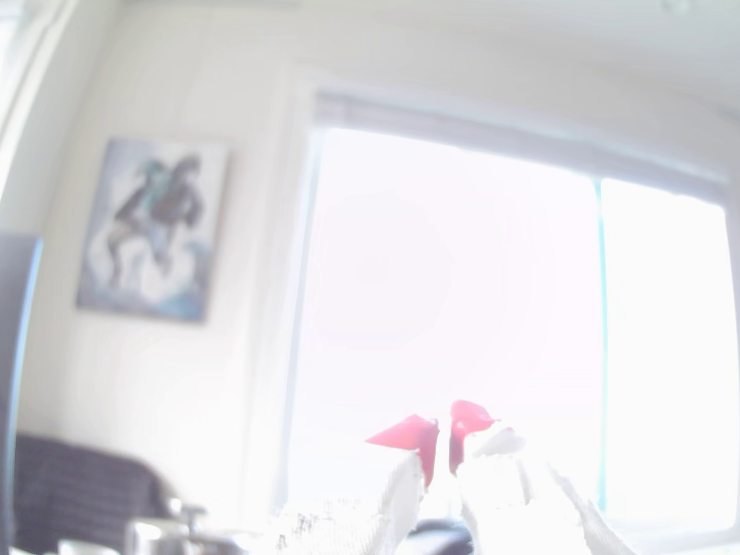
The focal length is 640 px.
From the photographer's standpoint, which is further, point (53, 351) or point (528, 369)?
point (528, 369)

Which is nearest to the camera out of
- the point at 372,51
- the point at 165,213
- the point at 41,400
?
the point at 41,400

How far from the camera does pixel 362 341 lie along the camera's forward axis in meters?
1.343

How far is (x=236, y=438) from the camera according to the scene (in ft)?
3.905

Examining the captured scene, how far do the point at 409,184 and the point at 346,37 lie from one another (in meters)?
0.435

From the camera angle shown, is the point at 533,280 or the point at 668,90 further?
the point at 668,90

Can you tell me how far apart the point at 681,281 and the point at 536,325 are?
491 mm

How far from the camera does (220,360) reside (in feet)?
4.052

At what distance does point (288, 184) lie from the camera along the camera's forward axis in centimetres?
136.9

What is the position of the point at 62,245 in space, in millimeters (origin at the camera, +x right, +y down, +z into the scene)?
(-669, -72, 1227)

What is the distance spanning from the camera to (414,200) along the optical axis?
1463mm

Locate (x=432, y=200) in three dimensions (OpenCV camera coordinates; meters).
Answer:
(0.146, -0.181, 1.473)

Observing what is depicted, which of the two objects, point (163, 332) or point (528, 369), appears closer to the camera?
point (163, 332)

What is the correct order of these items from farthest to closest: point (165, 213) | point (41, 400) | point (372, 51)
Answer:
point (372, 51)
point (165, 213)
point (41, 400)

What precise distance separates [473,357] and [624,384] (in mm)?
411

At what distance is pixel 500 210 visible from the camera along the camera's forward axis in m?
1.507

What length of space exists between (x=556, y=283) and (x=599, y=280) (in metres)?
0.130

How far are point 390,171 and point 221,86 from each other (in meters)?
0.459

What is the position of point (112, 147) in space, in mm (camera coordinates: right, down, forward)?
(-590, -301, 1316)

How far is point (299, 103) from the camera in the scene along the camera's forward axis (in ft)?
4.724

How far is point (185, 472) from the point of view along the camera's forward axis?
115.2 cm

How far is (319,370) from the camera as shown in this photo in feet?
4.282

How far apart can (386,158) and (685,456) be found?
3.560 feet
